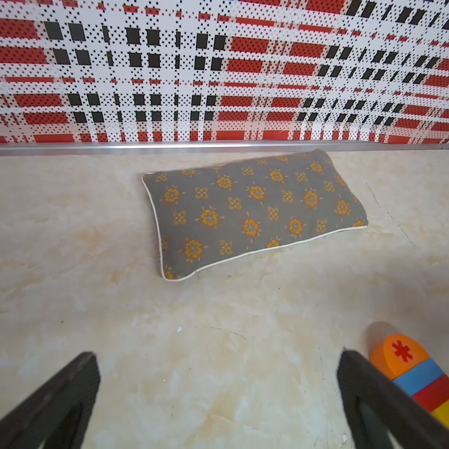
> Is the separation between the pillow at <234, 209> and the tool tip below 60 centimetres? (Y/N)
Y
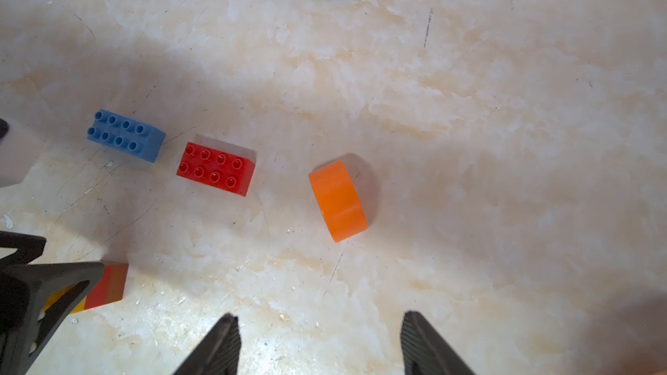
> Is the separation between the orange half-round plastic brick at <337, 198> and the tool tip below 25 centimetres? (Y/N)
Y
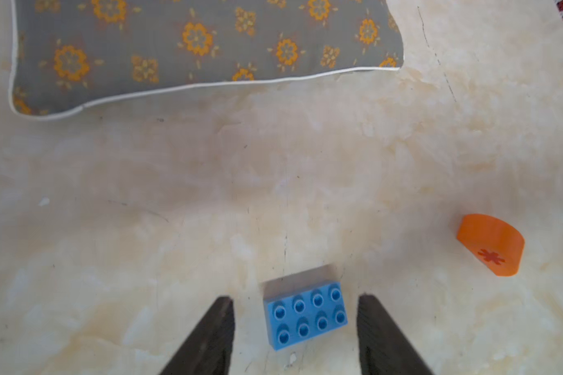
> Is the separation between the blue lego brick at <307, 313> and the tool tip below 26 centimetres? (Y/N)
Y
